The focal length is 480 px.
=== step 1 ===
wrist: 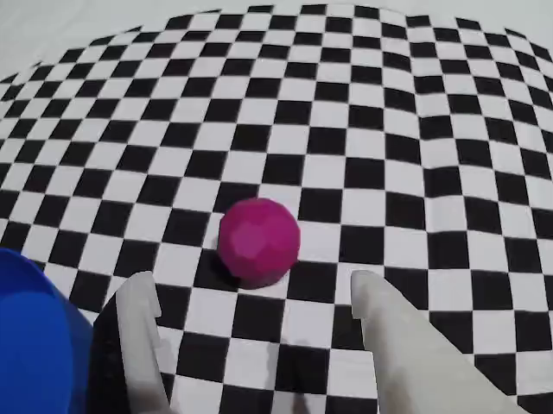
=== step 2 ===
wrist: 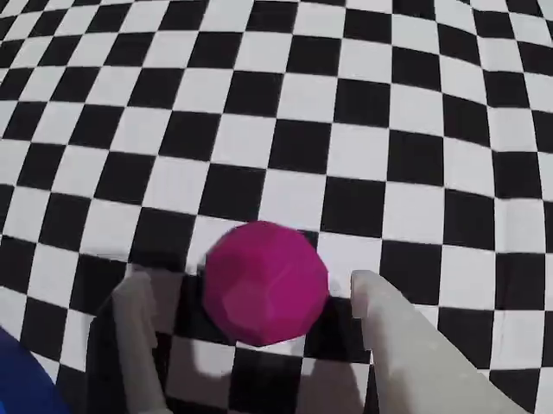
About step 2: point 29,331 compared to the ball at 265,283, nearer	ball at 265,283
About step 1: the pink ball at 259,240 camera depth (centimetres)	17.5
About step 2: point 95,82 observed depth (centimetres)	17.5
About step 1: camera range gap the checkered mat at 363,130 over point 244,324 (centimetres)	6.6
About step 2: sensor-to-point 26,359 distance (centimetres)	12.3
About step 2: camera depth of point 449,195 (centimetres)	15.6
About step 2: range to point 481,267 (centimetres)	14.7
